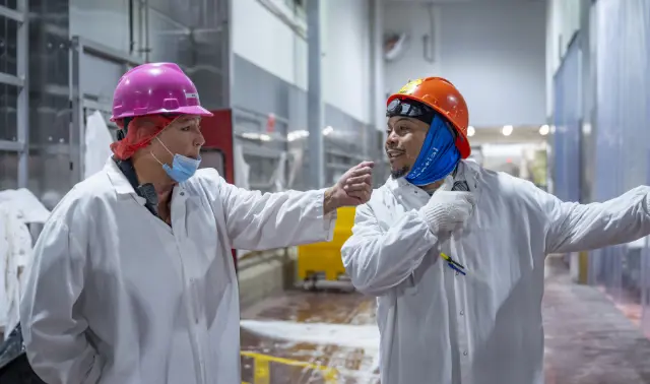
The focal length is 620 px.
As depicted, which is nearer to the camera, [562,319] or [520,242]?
[520,242]

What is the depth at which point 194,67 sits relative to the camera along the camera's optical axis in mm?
5887

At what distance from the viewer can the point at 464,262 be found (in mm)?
1799

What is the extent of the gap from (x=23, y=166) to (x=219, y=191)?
9.08 feet

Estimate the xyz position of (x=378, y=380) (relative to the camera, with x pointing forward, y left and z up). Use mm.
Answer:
(3967, -340, -1202)

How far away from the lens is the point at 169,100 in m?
1.76

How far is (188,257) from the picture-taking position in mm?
1730

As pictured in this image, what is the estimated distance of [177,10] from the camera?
18.7 ft

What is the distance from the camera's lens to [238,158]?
6098mm

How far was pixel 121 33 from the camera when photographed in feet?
16.0

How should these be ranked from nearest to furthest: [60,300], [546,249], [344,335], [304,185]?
[60,300] → [546,249] → [344,335] → [304,185]

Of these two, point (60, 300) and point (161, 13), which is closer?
point (60, 300)

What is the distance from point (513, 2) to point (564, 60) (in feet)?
7.73

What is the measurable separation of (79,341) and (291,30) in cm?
694

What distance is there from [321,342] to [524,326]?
3.28 m

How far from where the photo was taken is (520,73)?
12.2 metres

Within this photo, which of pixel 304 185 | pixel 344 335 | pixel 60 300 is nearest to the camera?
pixel 60 300

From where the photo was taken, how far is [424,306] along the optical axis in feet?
5.90

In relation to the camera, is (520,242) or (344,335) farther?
(344,335)

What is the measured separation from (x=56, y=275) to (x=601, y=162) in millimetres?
6632

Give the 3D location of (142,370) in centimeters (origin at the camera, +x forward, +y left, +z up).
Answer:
(167, 49, -48)

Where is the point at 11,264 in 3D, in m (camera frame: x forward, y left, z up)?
(3.82, 1.92, -0.45)

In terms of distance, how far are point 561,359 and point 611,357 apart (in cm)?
40
